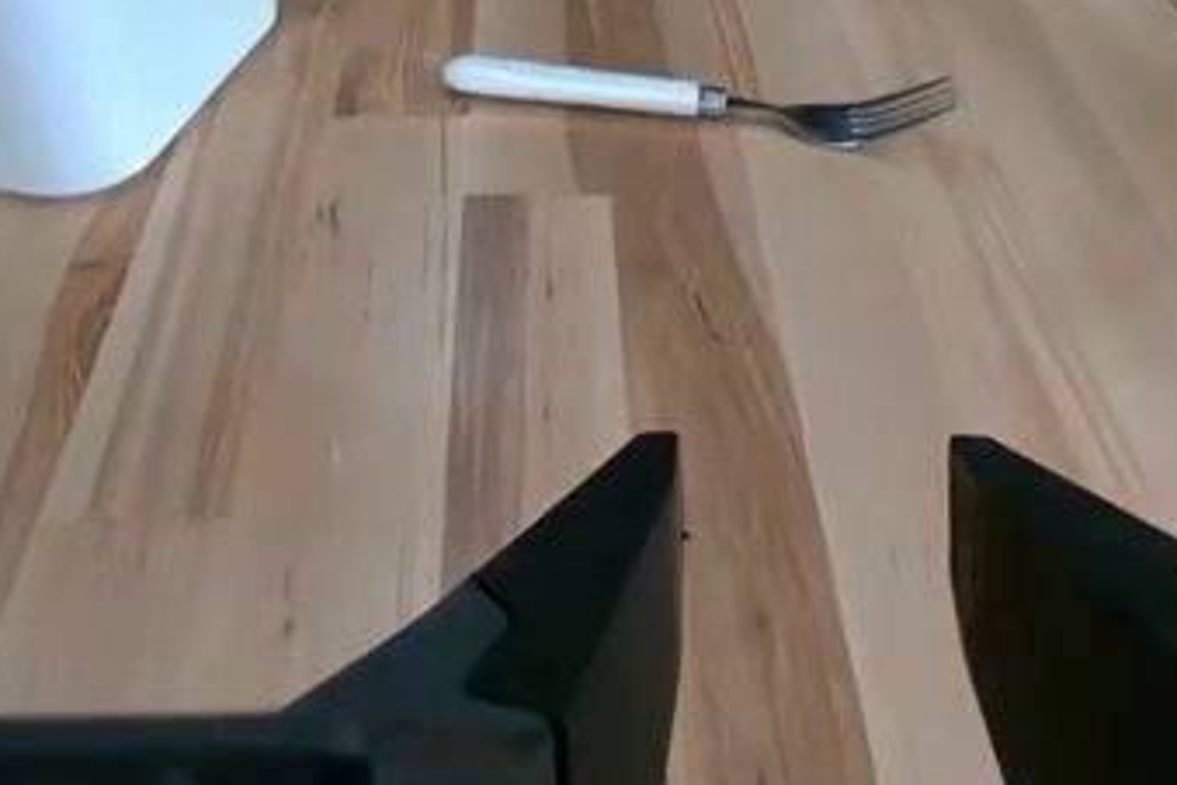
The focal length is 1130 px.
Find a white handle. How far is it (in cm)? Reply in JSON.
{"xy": [480, 74], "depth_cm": 37.5}
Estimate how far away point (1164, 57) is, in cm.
44.6
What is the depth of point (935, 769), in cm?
22.8
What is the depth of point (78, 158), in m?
0.312
